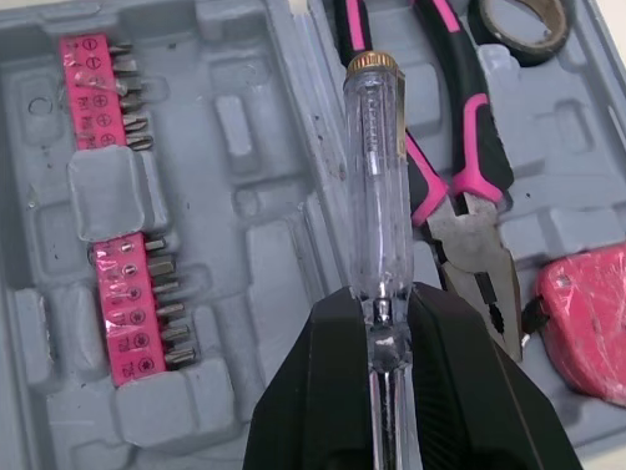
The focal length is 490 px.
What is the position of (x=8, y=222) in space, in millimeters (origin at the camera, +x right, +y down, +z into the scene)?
(-100, -4, 167)

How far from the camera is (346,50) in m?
0.186

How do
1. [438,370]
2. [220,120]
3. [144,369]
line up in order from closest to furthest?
[438,370], [144,369], [220,120]

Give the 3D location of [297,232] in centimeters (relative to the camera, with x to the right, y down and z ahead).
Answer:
(-0.5, -0.1, 16.9)

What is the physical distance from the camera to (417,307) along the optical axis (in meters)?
0.086

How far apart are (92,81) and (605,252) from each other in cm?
19.4

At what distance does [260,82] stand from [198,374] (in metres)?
0.106

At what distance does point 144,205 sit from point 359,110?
89mm

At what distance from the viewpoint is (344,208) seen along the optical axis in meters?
0.167

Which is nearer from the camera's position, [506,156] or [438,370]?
[438,370]

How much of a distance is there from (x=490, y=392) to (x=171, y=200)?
0.449 ft

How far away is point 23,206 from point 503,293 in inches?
6.61

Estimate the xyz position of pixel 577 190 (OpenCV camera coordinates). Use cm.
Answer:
(10.4, -1.8, 18.6)

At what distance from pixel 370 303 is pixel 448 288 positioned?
82 millimetres

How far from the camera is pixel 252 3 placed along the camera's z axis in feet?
0.614

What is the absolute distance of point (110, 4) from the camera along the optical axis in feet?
0.599

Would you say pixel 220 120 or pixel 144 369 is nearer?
pixel 144 369

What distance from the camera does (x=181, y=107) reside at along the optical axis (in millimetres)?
184

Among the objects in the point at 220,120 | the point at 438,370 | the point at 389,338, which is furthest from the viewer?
the point at 220,120

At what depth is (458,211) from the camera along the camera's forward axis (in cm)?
17.9

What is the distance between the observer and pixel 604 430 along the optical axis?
0.156 metres

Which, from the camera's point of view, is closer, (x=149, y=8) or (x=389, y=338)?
(x=389, y=338)

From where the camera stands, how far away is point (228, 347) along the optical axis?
159 mm
